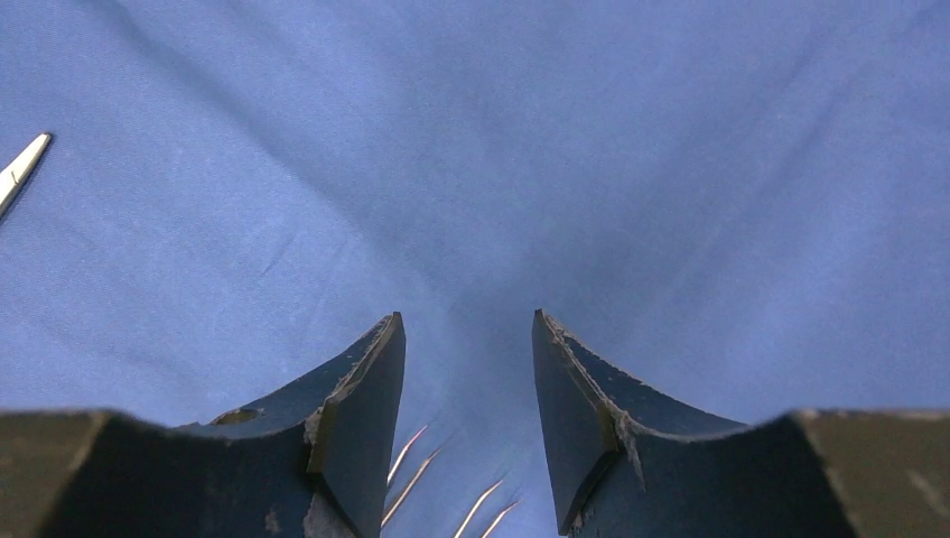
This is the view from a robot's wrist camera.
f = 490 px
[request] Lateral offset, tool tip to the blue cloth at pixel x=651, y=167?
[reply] 77 mm to the right.
